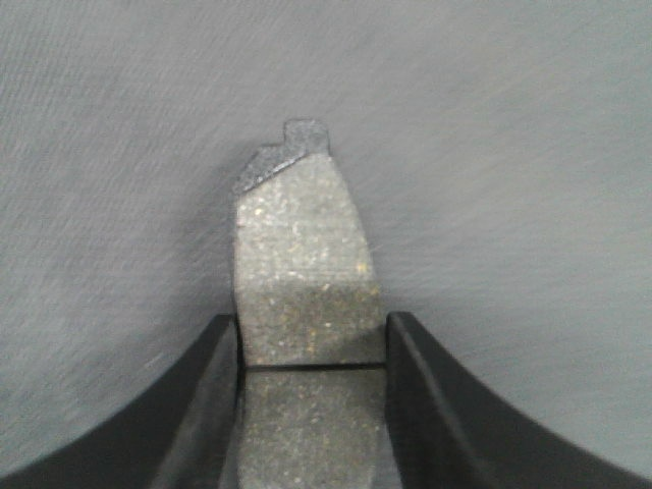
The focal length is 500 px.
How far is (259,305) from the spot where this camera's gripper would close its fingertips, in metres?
0.018

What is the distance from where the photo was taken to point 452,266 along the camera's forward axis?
140 mm

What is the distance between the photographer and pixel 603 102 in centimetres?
14.2

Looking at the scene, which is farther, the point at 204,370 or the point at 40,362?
the point at 40,362

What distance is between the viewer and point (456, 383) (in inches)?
3.44

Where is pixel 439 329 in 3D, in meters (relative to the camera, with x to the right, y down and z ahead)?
(0.036, 0.030, 0.140)

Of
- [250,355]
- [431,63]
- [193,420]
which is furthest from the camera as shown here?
[431,63]

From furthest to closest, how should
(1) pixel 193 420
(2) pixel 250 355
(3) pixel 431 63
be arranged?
(3) pixel 431 63 → (2) pixel 250 355 → (1) pixel 193 420

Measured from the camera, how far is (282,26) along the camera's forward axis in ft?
0.436

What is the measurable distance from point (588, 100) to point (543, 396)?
8.5cm

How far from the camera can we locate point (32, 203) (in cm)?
12.9

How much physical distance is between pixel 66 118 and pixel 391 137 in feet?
0.276

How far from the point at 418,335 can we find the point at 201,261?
0.060 meters

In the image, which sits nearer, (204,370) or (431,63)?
(204,370)

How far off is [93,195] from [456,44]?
10.4cm

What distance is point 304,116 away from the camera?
13.4 centimetres

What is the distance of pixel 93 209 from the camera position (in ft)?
0.427

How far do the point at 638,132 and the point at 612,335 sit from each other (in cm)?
5.8

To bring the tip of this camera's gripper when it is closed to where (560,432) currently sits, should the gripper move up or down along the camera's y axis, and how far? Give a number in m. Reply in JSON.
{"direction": "down", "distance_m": 0.030}

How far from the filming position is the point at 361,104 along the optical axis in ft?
0.445

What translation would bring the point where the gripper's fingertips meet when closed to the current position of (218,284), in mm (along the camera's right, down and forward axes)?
(-25, -13, 13)

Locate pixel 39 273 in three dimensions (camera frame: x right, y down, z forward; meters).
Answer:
(-0.069, 0.013, 0.130)

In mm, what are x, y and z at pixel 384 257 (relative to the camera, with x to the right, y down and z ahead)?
(20, 10, 138)

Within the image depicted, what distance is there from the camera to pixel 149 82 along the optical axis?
13.0cm

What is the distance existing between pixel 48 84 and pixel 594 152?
0.484ft

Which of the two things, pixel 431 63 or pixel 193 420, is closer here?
pixel 193 420

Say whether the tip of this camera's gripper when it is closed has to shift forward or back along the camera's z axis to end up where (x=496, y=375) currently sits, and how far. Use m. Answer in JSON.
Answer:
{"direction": "forward", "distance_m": 0.022}
